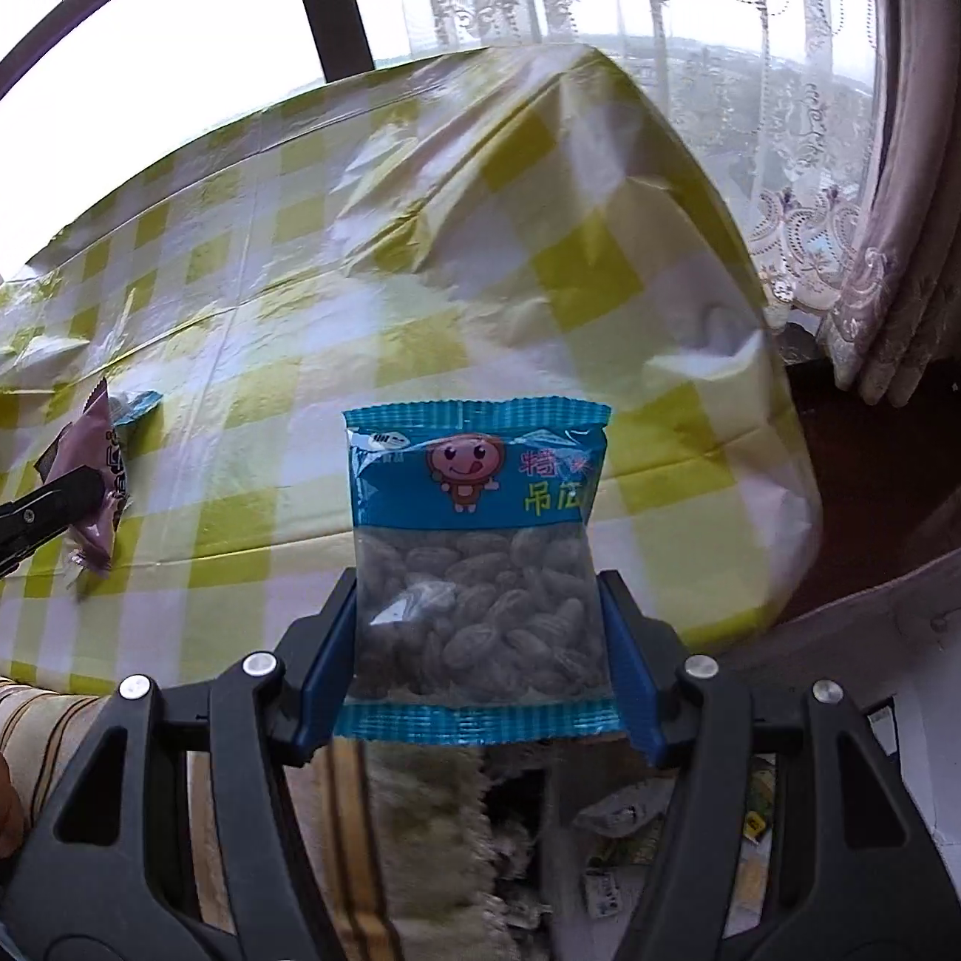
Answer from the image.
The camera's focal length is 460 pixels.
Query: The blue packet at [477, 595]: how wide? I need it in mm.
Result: approx. 56 millimeters
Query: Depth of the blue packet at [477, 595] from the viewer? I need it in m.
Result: approx. 0.099 meters
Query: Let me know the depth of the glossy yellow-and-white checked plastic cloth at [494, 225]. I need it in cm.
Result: approx. 26.5 centimeters
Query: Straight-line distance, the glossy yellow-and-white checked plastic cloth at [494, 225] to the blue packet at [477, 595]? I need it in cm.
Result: approx. 24.6 centimeters
